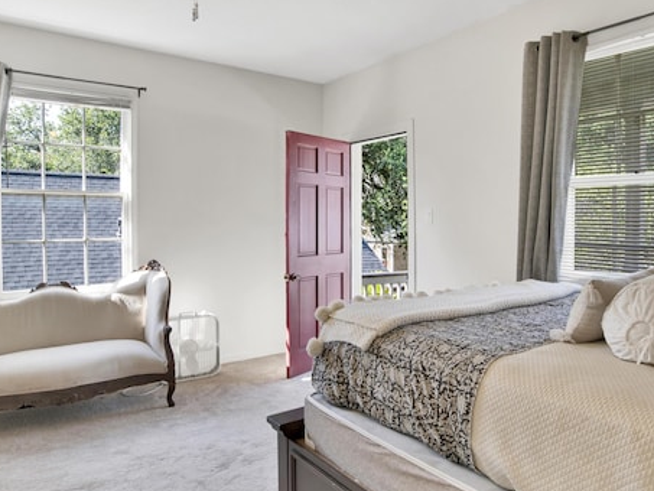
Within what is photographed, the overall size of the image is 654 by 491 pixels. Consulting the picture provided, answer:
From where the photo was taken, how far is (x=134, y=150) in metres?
4.12

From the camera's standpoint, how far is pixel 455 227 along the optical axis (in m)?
3.57

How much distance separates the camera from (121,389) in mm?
3359

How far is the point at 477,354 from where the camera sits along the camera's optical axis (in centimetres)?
145

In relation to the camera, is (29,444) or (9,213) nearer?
(29,444)

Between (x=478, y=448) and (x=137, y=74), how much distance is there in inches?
156

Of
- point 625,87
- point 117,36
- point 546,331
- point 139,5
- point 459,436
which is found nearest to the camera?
point 459,436

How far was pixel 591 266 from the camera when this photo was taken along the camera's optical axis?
9.40ft

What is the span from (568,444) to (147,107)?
4.03 metres

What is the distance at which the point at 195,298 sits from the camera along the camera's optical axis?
4439mm

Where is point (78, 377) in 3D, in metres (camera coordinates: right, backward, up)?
(-1.54, -3.19, -0.82)

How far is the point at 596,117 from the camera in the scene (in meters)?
2.78

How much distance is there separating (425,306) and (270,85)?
3.50 metres

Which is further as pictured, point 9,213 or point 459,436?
point 9,213

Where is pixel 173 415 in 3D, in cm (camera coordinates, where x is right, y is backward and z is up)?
(-101, -338, -113)

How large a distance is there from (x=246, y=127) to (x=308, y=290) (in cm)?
166

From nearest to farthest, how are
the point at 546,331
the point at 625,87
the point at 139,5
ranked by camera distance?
the point at 546,331
the point at 625,87
the point at 139,5

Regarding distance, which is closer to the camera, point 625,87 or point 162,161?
point 625,87

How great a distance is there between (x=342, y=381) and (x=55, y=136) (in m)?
3.26

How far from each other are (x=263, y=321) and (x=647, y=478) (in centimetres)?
407

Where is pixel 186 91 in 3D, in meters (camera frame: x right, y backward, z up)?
(-1.22, -4.35, 1.35)

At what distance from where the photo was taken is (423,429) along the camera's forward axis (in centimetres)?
152

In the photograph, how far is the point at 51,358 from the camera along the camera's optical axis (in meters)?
3.26
